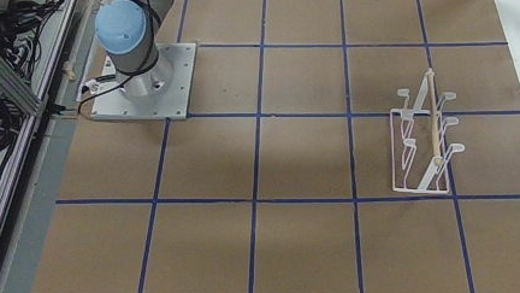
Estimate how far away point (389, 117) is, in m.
1.17
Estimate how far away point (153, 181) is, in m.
1.09
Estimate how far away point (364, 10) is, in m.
1.36
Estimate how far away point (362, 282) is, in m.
0.97
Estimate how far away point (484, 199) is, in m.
1.06
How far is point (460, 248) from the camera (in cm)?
100.1
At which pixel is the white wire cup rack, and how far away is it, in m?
(420, 153), 1.118 m
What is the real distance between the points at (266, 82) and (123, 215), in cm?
50.0
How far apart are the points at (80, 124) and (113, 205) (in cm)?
26.5
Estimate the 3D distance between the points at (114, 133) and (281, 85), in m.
0.46
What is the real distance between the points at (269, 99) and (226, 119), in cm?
12.6
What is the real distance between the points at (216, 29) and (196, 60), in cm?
12.9
